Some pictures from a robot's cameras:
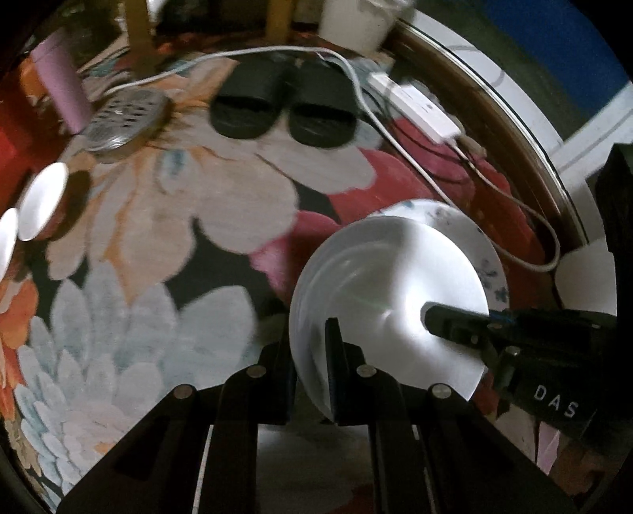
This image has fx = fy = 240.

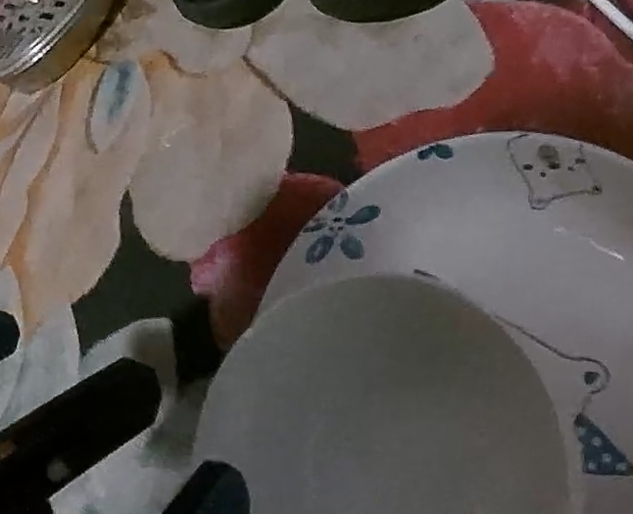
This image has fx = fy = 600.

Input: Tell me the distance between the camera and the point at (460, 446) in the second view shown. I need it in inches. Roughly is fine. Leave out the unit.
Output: 6
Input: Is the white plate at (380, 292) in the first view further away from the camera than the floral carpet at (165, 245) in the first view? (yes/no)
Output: no
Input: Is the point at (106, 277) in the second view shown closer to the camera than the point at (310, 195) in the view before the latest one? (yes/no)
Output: no
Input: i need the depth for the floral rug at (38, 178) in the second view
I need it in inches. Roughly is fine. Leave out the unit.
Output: 16
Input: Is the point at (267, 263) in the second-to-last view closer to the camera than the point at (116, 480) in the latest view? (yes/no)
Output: yes
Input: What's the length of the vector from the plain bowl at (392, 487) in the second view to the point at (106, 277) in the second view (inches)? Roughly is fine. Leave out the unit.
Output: 9
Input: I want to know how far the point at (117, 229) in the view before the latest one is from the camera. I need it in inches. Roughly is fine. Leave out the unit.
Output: 8
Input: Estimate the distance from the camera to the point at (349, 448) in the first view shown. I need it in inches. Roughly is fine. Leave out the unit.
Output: 7
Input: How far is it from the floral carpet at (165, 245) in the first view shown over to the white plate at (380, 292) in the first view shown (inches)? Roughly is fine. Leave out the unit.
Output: 8
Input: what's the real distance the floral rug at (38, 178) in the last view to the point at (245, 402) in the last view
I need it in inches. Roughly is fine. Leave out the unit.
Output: 12
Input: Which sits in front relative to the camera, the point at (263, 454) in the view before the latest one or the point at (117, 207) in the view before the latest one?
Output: point at (263, 454) in the view before the latest one
